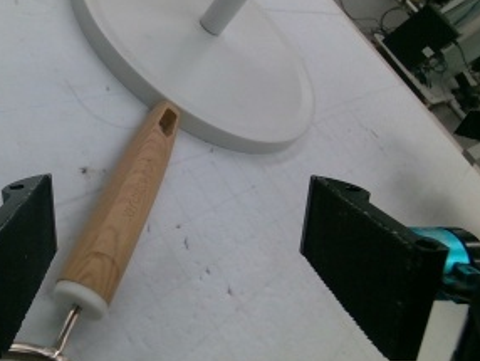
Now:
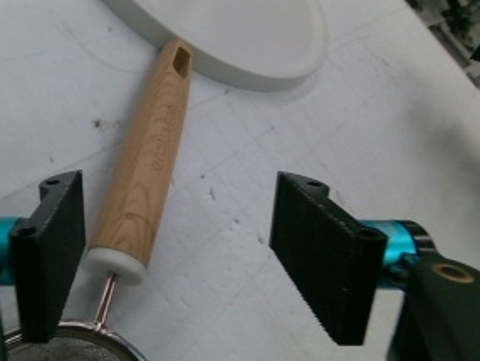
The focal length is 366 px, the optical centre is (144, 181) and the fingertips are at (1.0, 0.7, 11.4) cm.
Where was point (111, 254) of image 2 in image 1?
[76, 287]
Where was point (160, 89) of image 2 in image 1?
[143, 144]
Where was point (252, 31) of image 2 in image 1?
[241, 98]
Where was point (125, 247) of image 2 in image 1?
[90, 282]
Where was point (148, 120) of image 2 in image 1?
[128, 170]
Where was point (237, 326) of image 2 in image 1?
out of view
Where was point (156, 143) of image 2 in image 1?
[132, 192]
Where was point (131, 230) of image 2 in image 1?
[97, 268]
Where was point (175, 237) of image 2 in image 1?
[144, 280]
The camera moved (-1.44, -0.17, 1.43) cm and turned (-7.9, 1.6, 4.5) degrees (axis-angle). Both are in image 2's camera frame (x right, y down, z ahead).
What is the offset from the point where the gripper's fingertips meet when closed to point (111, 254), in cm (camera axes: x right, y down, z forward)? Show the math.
Same point in image 1: (76, 287)
Lens distortion: small
With the camera's turn undone = (76, 287) rotated by (7.9, -1.6, -4.5) degrees = (74, 240)
Parallax in x = 74 − 111 = -37 px
Pixels from centre = 74 − 144 = -70 px
Depth = (focal length × move right − pixels from centre × move ahead) ÷ parallax = (366 × (-1.44) − (-70) × 1.43) ÷ (-37) = (-527.04 − (-100.1)) ÷ (-37) = -426.94 ÷ (-37) = 11.5 cm
Right of the camera = (x − centre x) × depth ÷ focal length = (111 − 144) × 11.5 ÷ 366 = -1.0 cm
Down from the camera = (y − centre y) × depth ÷ focal length = (254 − 181) × 11.5 ÷ 366 = 2.3 cm
Offset = (right, down, depth) − fingertips = (-1.0, 2.3, 11.5) − (1.0, 0.7, 11.4) = (-2.0, 1.6, 0.1) cm
Between the fingers? maybe
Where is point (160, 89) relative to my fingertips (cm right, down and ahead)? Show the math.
Same point in image 1: (143, 144)
Lens distortion: small
With the camera's turn undone = (143, 144) rotated by (7.9, -1.6, -4.5) degrees = (128, 93)
Parallax in x = 128 − 160 = -32 px
Pixels from centre = 128 − 144 = -16 px
Depth = (focal length × move right − pixels from centre × move ahead) ÷ parallax = (366 × (-1.44) − (-16) × 1.43) ÷ (-32) = (-527.04 − (-22.88)) ÷ (-32) = -504.16 ÷ (-32) = 15.8 cm
Right of the camera = (x − centre x) × depth ÷ focal length = (160 − 144) × 15.8 ÷ 366 = 0.7 cm
Down from the camera = (y − centre y) × depth ÷ focal length = (89 − 181) × 15.8 ÷ 366 = -4.0 cm
Offset = (right, down, depth) − fingertips = (0.7, -4.0, 15.8) − (1.0, 0.7, 11.4) = (-0.3, -4.7, 4.4) cm
Between the fingers? no
